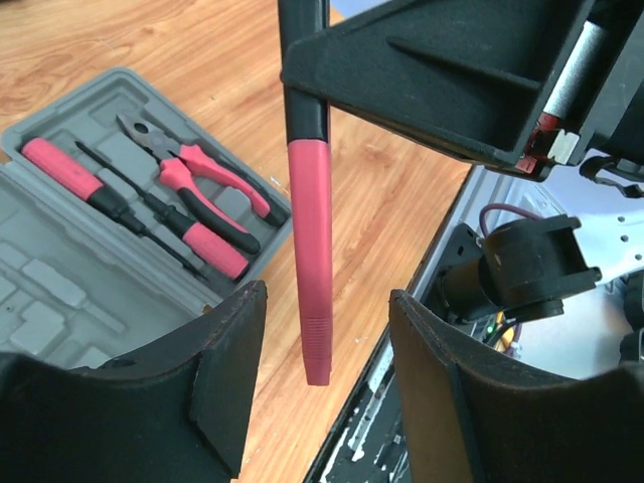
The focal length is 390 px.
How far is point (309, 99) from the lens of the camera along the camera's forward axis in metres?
0.134

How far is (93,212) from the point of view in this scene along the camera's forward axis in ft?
0.908

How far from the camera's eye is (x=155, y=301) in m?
0.292

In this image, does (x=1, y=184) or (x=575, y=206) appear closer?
(x=1, y=184)

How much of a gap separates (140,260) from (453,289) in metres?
0.302

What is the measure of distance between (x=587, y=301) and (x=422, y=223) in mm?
315

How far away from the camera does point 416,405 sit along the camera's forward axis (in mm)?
98

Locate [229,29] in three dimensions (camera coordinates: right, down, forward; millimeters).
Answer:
(-110, -240, 435)

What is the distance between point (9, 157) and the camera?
0.283 meters

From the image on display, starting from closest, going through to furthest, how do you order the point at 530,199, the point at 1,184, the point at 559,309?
the point at 1,184, the point at 559,309, the point at 530,199

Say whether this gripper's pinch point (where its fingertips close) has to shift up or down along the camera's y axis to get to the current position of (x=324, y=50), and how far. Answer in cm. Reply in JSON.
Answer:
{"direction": "up", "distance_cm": 8.1}

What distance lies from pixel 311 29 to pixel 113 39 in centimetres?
32.4

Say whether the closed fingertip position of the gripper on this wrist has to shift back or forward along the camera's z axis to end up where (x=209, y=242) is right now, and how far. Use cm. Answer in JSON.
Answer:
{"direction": "forward", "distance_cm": 16.1}

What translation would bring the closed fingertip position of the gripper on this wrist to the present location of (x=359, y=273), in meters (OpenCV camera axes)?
(0.033, 0.010, 0.252)

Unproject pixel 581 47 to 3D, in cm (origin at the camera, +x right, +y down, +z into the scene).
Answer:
(7.7, -6.0, 11.8)

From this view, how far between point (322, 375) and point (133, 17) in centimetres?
39.9

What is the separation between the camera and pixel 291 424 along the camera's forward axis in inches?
12.40

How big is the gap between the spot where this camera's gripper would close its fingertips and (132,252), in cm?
19.3

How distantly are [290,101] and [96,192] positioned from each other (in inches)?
8.51

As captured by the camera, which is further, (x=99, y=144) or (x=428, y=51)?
(x=99, y=144)

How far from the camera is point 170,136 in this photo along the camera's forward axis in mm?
335

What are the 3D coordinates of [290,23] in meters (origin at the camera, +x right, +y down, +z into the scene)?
(-0.013, -0.073, 0.129)

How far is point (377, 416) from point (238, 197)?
0.232 metres

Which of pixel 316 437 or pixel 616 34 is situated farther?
pixel 316 437

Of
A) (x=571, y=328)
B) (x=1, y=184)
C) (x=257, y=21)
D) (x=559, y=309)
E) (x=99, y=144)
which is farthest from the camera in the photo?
(x=571, y=328)

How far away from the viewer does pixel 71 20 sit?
1.138 ft

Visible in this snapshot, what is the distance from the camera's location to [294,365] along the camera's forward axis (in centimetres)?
33.4
